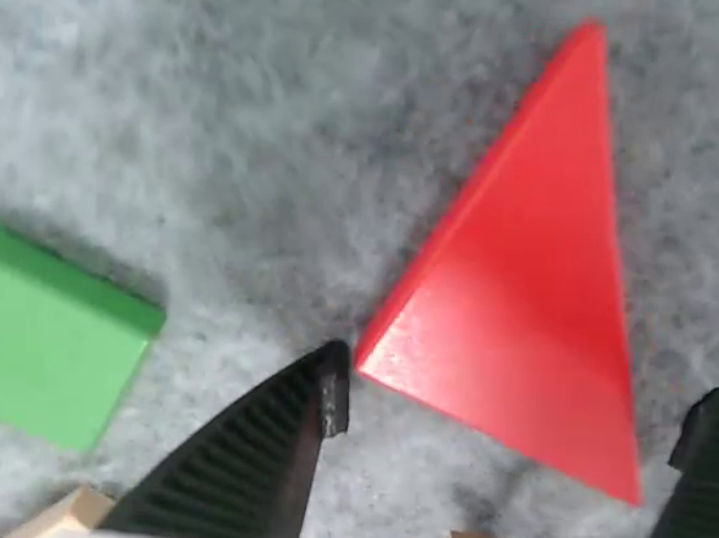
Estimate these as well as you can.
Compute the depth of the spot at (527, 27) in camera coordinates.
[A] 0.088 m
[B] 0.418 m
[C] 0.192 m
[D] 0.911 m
[A] 0.088 m
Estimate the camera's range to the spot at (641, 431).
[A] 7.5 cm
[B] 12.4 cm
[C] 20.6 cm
[B] 12.4 cm
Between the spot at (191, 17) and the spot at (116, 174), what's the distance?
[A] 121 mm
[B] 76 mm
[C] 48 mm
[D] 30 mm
[D] 30 mm
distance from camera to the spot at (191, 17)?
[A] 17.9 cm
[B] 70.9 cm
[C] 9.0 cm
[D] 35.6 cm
[C] 9.0 cm
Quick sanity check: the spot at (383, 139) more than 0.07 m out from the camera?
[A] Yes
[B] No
[A] Yes
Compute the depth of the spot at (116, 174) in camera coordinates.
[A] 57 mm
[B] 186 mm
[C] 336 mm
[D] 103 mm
[D] 103 mm
